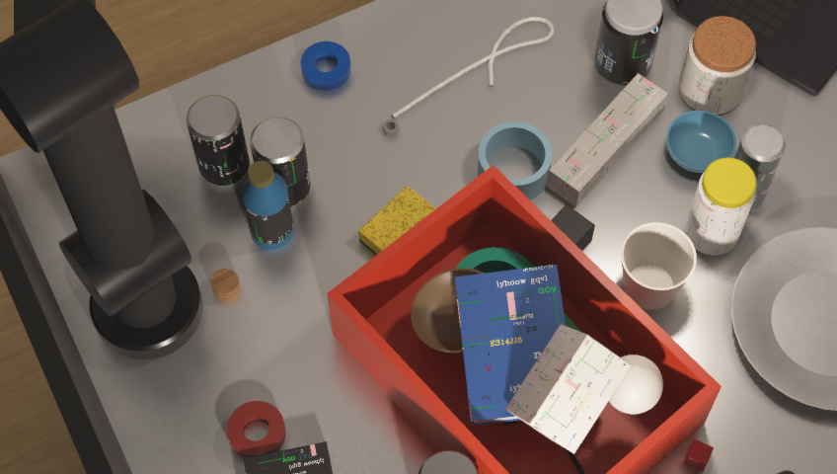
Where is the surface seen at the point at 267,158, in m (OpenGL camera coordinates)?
(-0.182, 0.095, -1.851)

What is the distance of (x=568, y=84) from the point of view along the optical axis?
2040 millimetres

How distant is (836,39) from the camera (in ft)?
6.74

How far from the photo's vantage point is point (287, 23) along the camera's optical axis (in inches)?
113.20

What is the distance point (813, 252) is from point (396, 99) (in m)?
0.57

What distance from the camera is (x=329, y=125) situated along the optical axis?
201.3 centimetres

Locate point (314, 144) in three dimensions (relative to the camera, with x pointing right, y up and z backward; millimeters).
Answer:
(-136, 121, -2000)

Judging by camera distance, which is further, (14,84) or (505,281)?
(505,281)

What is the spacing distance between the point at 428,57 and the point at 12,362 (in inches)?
38.18

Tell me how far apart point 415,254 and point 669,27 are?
520mm

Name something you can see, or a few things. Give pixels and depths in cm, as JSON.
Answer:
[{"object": "book", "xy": [504, 333], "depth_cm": 176.0}, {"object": "ball", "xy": [638, 386], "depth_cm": 169.3}]

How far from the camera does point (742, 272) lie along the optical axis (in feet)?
6.19

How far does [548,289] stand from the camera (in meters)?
1.77

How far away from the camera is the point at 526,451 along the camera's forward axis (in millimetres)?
1803

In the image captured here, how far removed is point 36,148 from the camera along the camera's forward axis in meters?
1.40

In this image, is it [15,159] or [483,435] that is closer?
[483,435]

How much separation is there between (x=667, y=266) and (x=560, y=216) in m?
0.15

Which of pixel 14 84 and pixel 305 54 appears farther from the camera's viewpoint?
pixel 305 54
